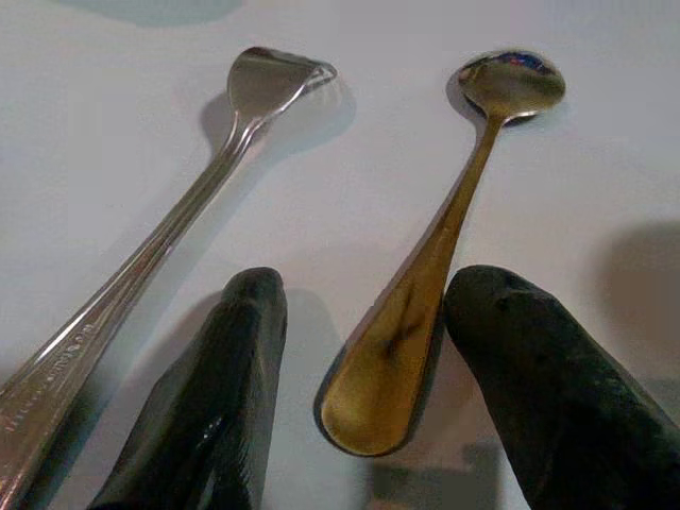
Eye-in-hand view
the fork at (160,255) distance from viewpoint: 10.7 centimetres.
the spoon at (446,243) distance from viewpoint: 11.8 centimetres.
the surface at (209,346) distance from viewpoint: 6.9 centimetres.
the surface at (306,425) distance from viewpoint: 8.8 centimetres.
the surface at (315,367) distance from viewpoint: 9.5 centimetres.
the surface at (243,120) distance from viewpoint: 12.8 centimetres.
